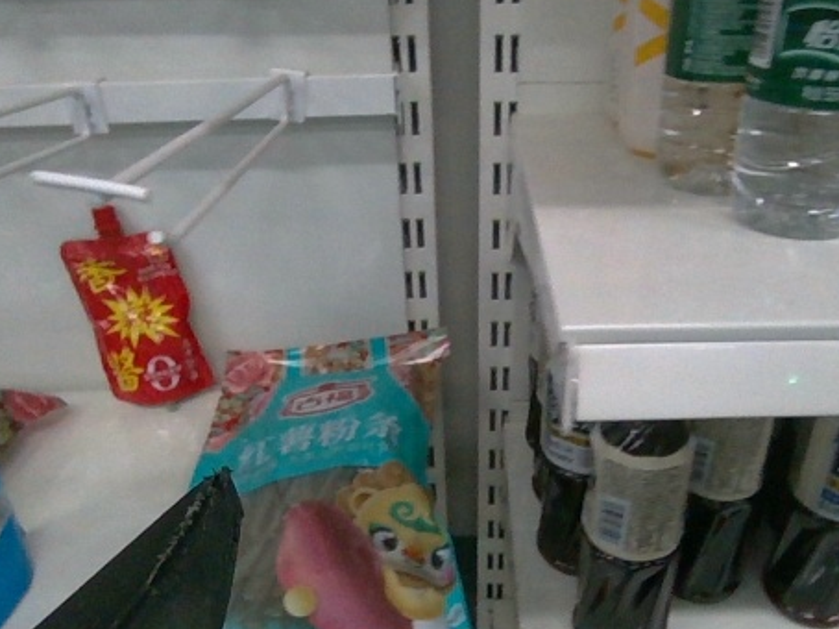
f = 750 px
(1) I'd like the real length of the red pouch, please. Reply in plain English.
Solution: The longest visible dimension of the red pouch is 17.6cm.
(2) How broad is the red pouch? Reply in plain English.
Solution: The span of the red pouch from edge to edge is 8.6cm.
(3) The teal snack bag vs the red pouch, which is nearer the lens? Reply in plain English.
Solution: In the depth comparison of the teal snack bag and the red pouch, the closer one is the teal snack bag.
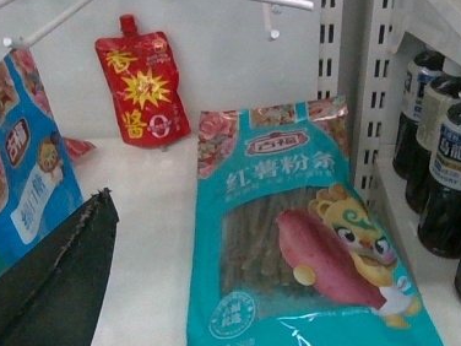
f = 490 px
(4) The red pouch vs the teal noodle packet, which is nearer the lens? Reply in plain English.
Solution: In the depth comparison of the red pouch and the teal noodle packet, the closer one is the teal noodle packet.
